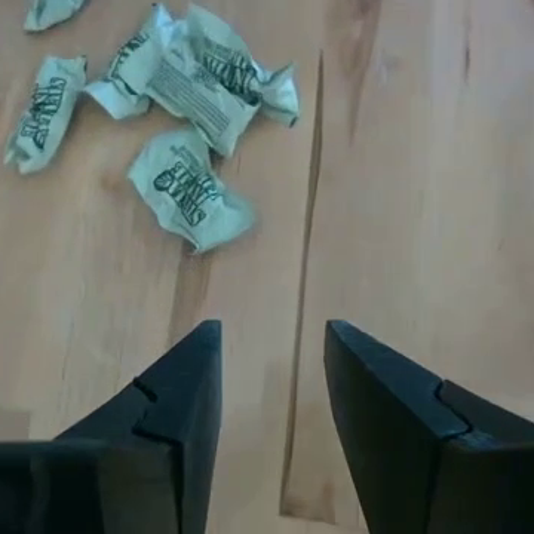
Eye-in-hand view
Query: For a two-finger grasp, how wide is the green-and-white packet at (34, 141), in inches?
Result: It measures about 0.7 inches.
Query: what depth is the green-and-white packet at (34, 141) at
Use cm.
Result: Somewhere near 18.4 centimeters.
